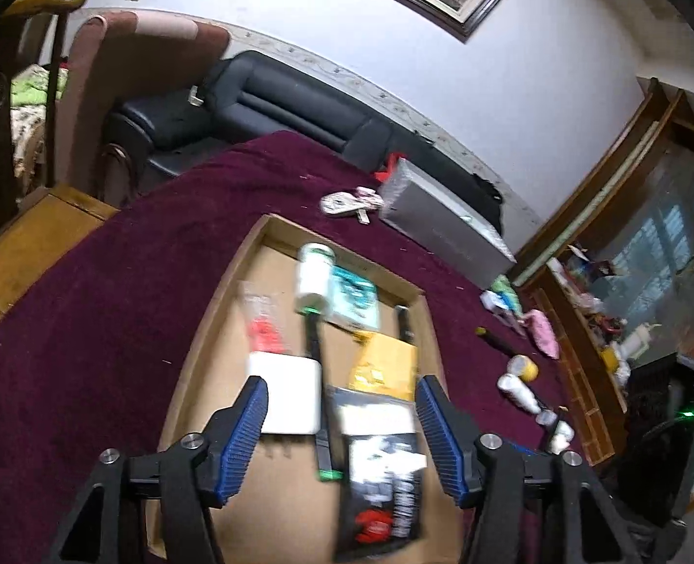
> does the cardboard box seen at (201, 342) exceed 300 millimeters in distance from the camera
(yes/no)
no
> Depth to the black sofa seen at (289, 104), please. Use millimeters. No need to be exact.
1242
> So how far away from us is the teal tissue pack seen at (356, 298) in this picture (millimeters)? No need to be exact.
298
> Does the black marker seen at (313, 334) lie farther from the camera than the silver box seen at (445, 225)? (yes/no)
no
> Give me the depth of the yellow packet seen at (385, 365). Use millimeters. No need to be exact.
246
